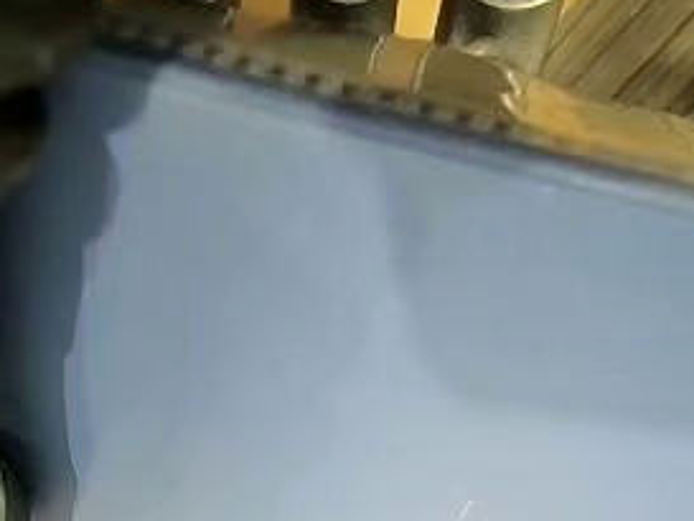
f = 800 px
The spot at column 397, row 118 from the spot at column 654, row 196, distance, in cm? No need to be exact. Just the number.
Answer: 2
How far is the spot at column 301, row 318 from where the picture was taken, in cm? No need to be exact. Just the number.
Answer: 9
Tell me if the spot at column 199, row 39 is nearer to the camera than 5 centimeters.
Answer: Nope
